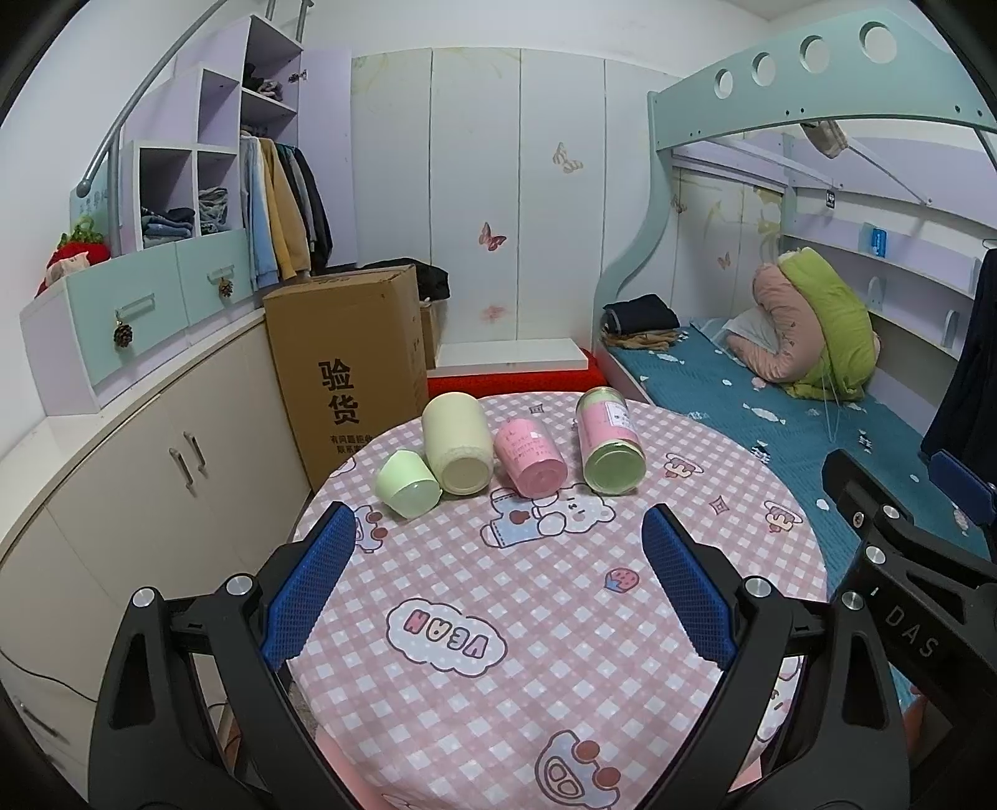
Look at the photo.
Please state where the pink cup is relative to the camera as three numbers (x, y, z) in centimetres, using axes x forward, y left, z up.
(38.5, -2.9, -5.1)
